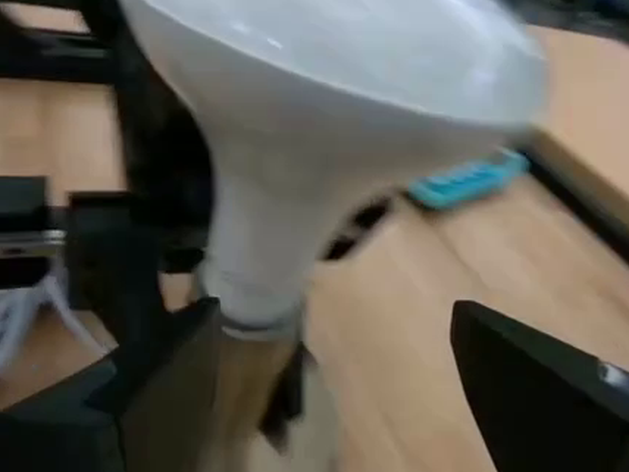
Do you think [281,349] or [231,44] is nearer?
[231,44]

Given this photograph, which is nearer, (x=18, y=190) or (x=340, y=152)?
(x=340, y=152)

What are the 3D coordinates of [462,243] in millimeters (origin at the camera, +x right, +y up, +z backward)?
(122, -6, -400)

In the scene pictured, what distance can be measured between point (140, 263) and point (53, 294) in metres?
0.103

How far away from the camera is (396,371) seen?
282 mm

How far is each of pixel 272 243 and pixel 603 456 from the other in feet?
0.307

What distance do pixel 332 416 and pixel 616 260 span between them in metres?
0.344

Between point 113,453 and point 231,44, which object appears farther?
point 231,44

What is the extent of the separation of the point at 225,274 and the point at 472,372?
0.082 m

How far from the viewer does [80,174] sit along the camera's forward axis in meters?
0.340

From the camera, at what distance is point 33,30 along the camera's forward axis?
41.1 centimetres

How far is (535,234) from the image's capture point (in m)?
0.441

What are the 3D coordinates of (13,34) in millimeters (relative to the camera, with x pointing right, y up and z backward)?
(-254, 170, -388)

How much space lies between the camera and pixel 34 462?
1.58 inches

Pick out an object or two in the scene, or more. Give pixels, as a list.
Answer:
- bulb [321,97]

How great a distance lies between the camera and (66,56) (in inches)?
16.32

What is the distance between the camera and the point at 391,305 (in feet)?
1.060

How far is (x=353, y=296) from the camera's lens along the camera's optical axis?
12.62 inches
